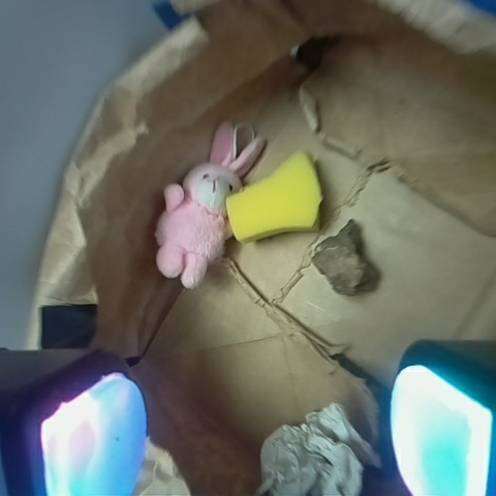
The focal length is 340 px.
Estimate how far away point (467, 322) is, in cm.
17.3
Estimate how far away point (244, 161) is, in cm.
22.0
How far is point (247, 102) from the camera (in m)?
0.216
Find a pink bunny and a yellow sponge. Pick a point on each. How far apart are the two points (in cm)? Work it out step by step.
Pink bunny: at (193, 229), depth ≈ 19.6 cm
Yellow sponge: at (281, 204), depth ≈ 18.5 cm
Difference across the image ≈ 5.1 cm
Depth difference = 19.6 - 18.5 = 1.1 cm
Straight-line distance = √(difference across the image² + depth difference²) = √(5.1² + 1.1²) = 5.2 cm
